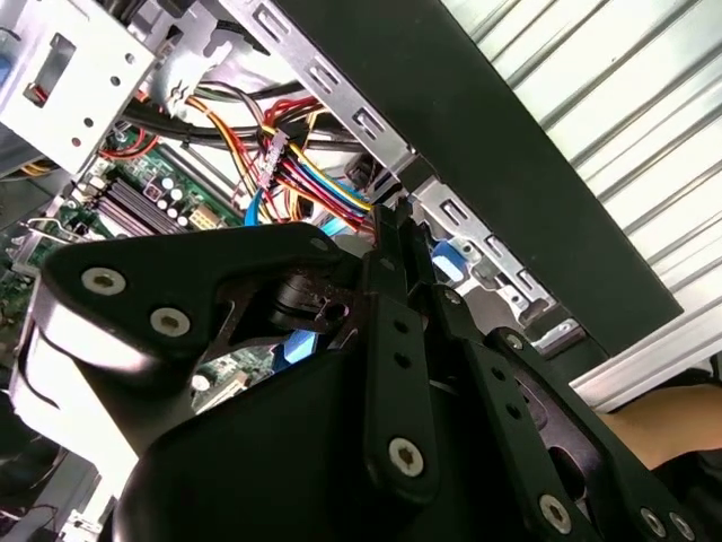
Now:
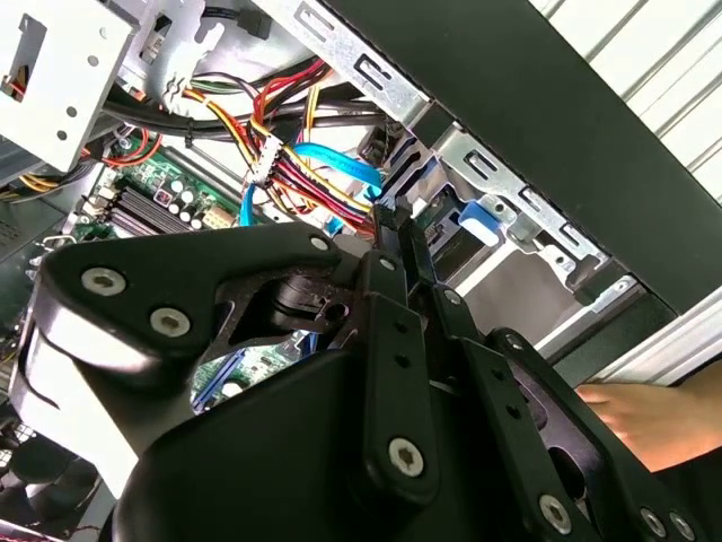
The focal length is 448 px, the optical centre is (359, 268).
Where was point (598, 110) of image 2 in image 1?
[557, 179]
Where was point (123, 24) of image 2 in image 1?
[148, 53]
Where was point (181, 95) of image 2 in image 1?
[183, 102]
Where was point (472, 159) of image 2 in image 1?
[446, 207]
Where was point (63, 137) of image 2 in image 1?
[77, 143]
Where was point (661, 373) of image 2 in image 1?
[602, 400]
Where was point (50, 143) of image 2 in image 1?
[63, 147]
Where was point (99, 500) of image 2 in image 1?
[58, 481]
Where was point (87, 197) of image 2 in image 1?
[76, 183]
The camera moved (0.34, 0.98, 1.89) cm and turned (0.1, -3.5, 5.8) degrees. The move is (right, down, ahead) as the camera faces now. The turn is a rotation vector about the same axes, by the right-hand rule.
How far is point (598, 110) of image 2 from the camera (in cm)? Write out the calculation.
In image 1: (557, 179)
Lens distortion: small
With the camera's turn undone = (557, 179) rotated by (-0.1, 3.5, -5.8) degrees = (580, 156)
Disparity in y = 156 - 110 = 46 px
Pixels from centre = 156 - 268 = -112 px
Depth = (focal length * move down - pixels from centre * move ahead) / disparity = (448 * 0.98 - (-112) * 1.89) / 46 = (439.04 - (-211.68)) / 46 = 650.72 / 46 = 14.1 cm
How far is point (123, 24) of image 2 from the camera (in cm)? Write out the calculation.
In image 1: (148, 53)
Lens distortion: small
With the camera's turn undone = (148, 53) rotated by (-0.1, 3.5, -5.8) degrees = (161, 80)
Disparity in y = 80 - 24 = 56 px
Pixels from centre = 80 - 268 = -188 px
Depth = (focal length * move down - pixels from centre * move ahead) / disparity = (448 * 0.98 - (-188) * 1.89) / 56 = (439.04 - (-355.32)) / 56 = 794.36 / 56 = 14.2 cm
